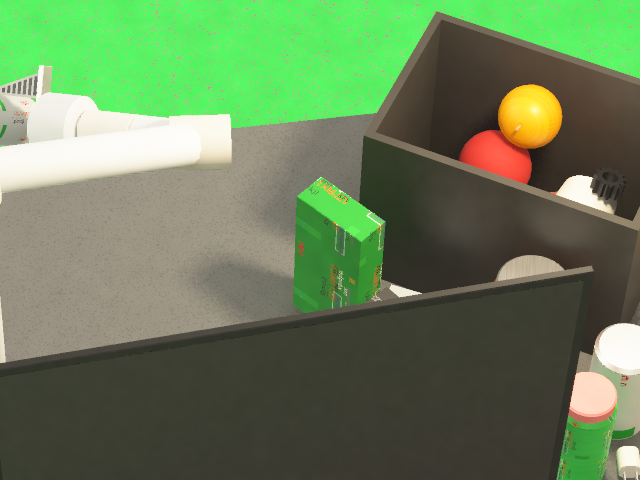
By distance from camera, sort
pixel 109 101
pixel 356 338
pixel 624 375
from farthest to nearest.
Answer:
pixel 109 101 → pixel 624 375 → pixel 356 338

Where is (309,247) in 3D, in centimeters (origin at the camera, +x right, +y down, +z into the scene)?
(-1.1, 0.8, 255.5)

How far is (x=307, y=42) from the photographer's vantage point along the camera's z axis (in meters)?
3.845

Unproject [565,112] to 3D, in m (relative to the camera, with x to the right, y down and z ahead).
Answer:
(0.267, -0.138, 2.651)

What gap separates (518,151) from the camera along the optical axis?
2.607 m

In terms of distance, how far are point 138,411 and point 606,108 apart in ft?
2.363

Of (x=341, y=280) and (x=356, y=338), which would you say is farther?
(x=341, y=280)

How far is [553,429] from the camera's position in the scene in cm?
233.4

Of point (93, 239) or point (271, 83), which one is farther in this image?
point (271, 83)

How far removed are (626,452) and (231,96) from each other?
1.404 metres

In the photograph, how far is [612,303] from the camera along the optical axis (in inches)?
100.15

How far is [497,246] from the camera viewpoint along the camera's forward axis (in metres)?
2.555

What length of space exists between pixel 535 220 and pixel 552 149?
0.221 metres

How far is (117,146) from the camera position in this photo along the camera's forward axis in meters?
2.285

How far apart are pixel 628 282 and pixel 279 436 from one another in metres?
0.469

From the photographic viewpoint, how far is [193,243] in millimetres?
2703

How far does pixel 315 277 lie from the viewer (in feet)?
8.474
